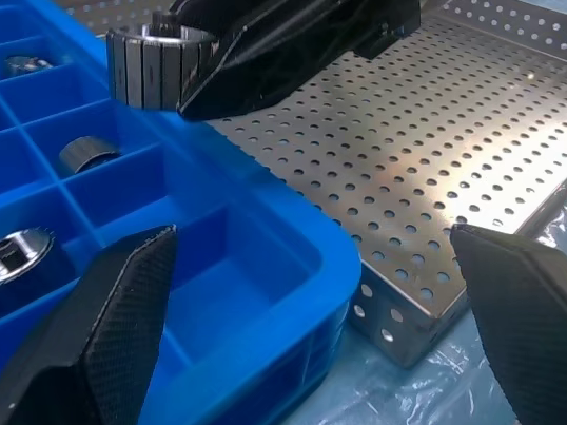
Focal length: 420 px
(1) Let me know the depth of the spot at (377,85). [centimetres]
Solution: 34.7 centimetres.
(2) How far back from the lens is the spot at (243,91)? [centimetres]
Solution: 11.7 centimetres.
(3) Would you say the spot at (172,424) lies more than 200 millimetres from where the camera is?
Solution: No.
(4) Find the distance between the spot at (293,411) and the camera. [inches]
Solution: 6.5 inches.
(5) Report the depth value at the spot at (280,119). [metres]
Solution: 0.306 metres.
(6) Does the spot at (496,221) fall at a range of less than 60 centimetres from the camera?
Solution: Yes.
